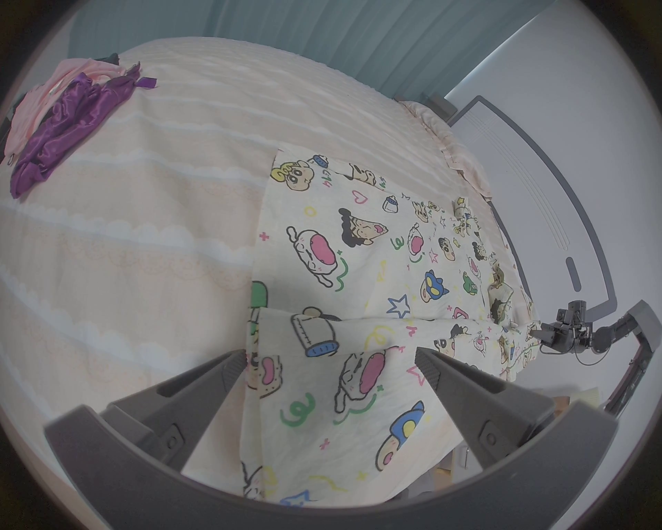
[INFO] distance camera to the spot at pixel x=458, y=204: 37 cm
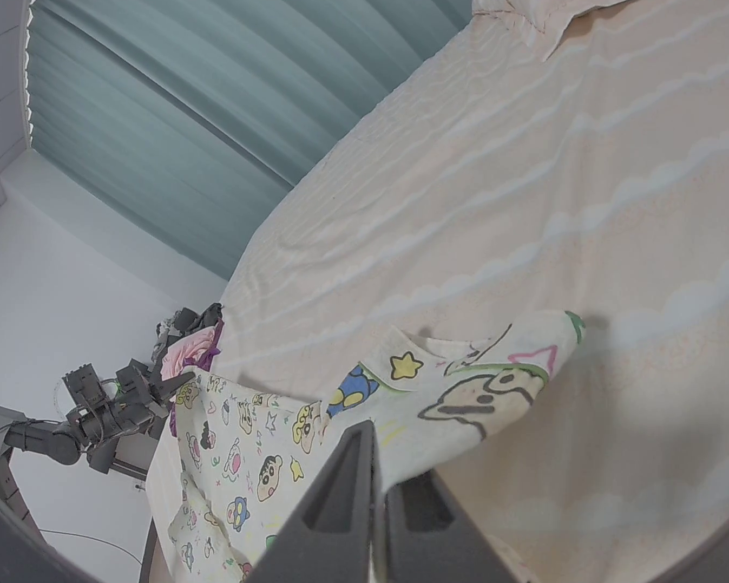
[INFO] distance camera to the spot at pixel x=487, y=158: 25 cm
